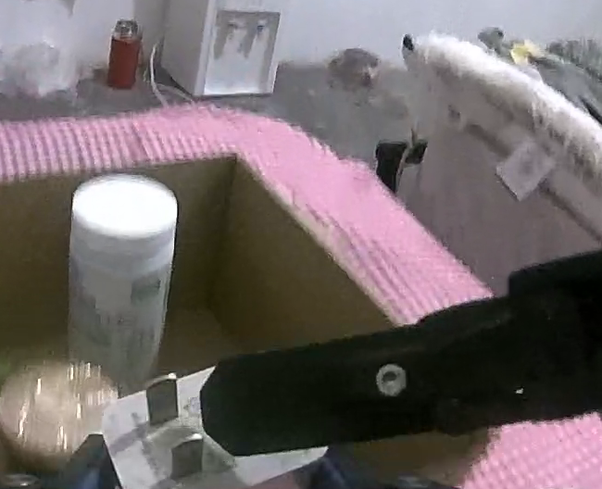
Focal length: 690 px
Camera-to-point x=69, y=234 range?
Somewhere near 13.5 in.
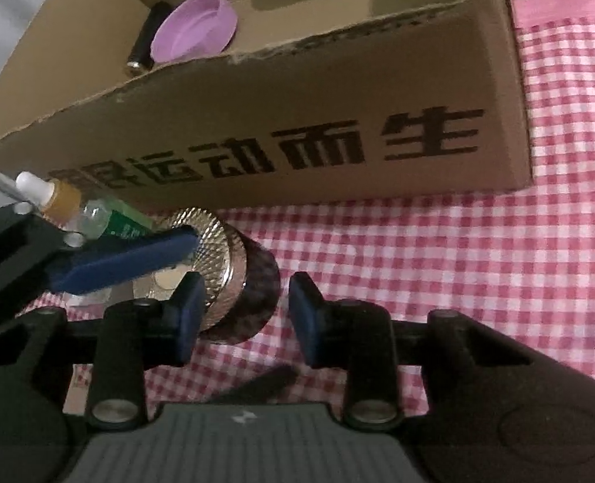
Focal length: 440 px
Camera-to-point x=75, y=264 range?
Somewhere near 5.8 in.
